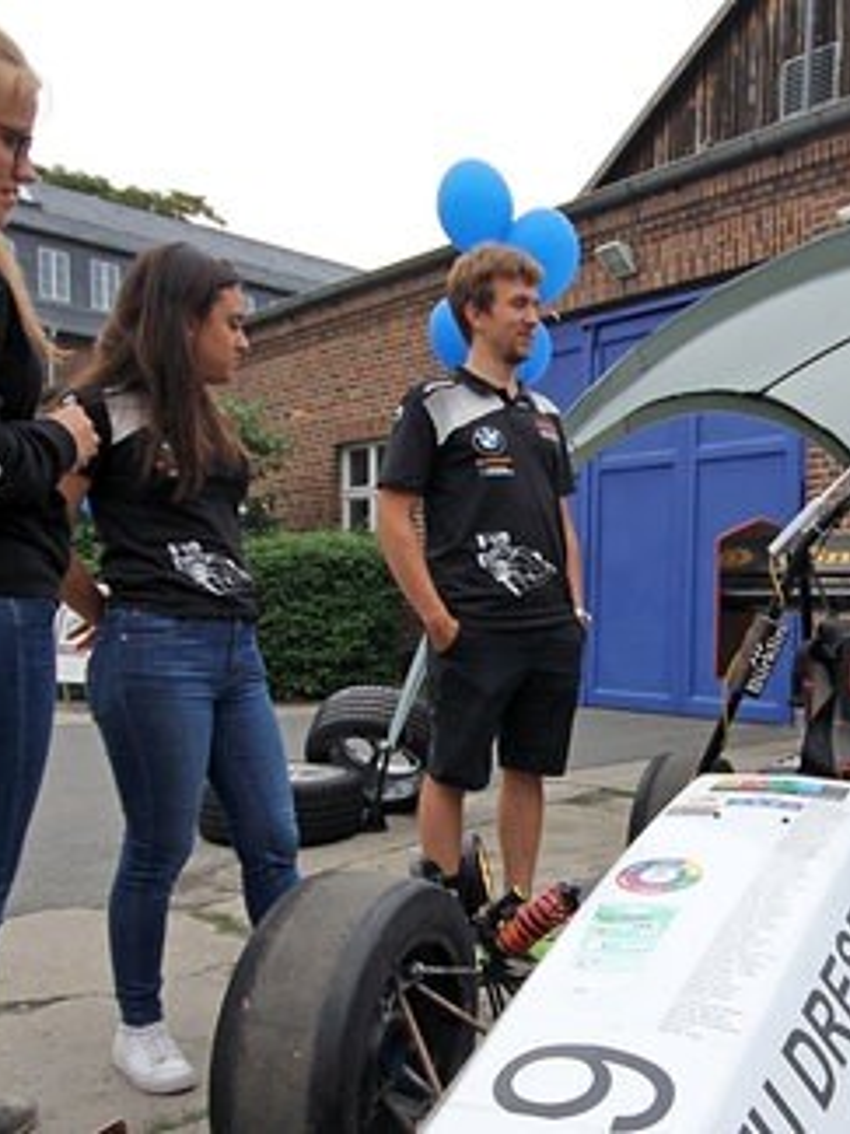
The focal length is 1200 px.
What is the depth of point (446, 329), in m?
5.932
